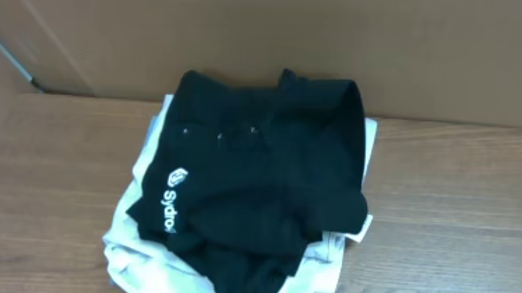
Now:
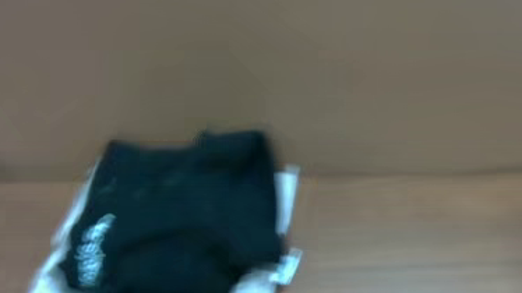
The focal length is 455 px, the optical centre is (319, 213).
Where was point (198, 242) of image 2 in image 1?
[278, 200]
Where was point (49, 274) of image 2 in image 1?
[128, 212]
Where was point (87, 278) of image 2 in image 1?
[165, 224]
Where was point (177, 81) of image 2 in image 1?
[263, 12]
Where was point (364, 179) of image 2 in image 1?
[449, 128]
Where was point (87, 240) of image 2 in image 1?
[164, 186]
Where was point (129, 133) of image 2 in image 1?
[205, 61]
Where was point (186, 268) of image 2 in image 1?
[264, 226]
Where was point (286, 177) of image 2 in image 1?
[369, 125]
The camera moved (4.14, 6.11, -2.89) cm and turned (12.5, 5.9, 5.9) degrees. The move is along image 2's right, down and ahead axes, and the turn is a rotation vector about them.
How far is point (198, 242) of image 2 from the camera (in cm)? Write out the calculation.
Match in image 1: (278, 200)
Lens distortion: small
Without the rotation = (278, 200) rotated by (-12.5, -5.9, -5.9) degrees = (233, 308)
Parallax in y = 308 - 242 = 66 px
Pixels from centre = 308 - 213 = 95 px
Depth = (focal length × move down - pixels from centre × move ahead) / parallax = (455 × 6.11 - 95 × (-2.89)) / 66 = (2780.05 - (-274.55)) / 66 = 3054.6 / 66 = 46.3 cm
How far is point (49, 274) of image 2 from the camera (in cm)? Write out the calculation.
Match in image 1: (128, 212)
Lens distortion: small
Without the rotation = (128, 212) rotated by (-12.5, -5.9, -5.9) degrees = (70, 339)
Parallax in y = 339 - 274 = 65 px
Pixels from centre = 339 - 213 = 126 px
Depth = (focal length × move down - pixels from centre × move ahead) / parallax = (455 × 6.11 - 126 × (-2.89)) / 65 = (2780.05 - (-364.14)) / 65 = 3144.19 / 65 = 48.4 cm
